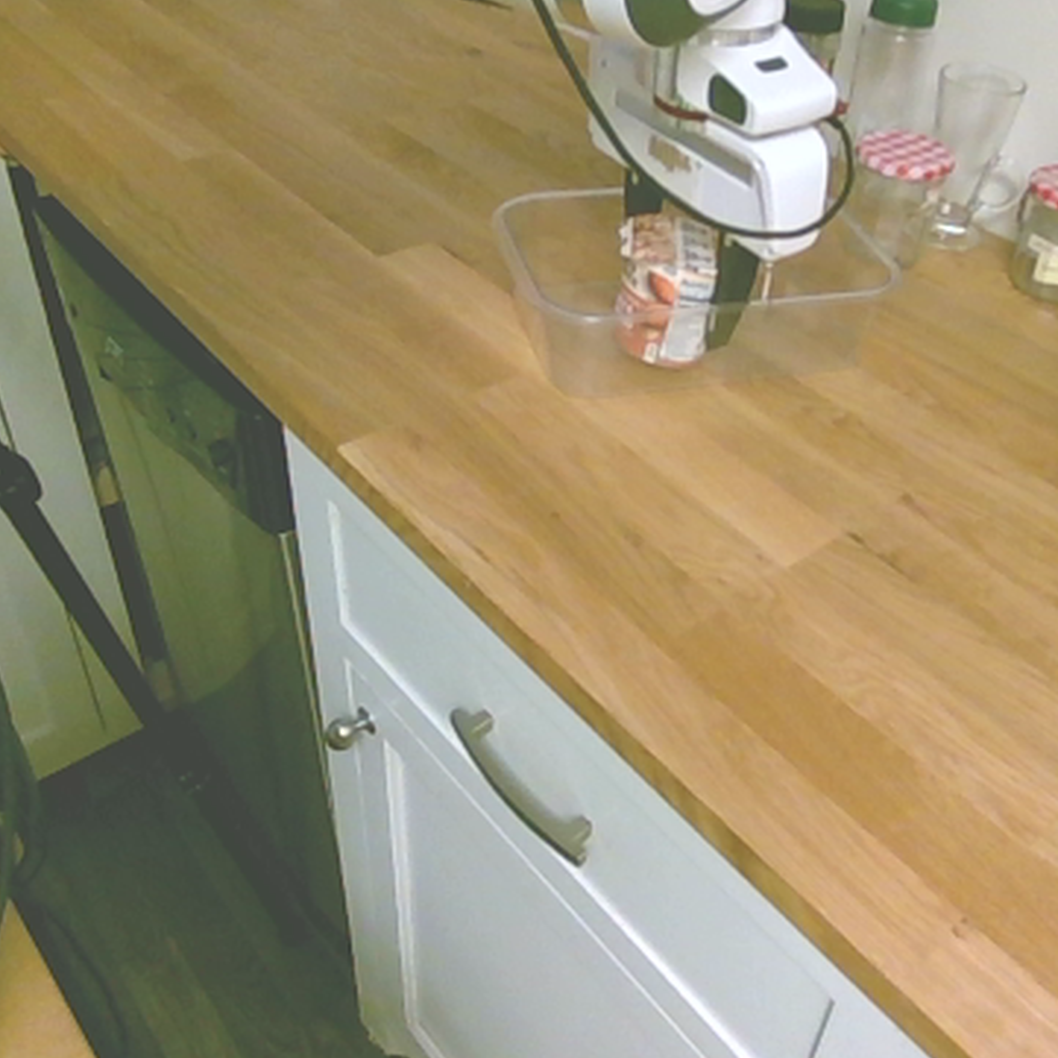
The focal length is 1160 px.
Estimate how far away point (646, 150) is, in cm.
75.6
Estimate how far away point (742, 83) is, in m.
0.645
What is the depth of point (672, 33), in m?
0.579
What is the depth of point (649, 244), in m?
0.810
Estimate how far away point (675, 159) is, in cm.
73.5
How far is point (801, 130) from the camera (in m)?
0.668
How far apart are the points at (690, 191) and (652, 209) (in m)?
0.065
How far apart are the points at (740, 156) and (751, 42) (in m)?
0.065
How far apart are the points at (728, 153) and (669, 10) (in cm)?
14.1
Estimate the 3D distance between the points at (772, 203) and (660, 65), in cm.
10.3
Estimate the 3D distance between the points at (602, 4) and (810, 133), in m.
0.158
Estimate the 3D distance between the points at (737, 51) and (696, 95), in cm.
3.3
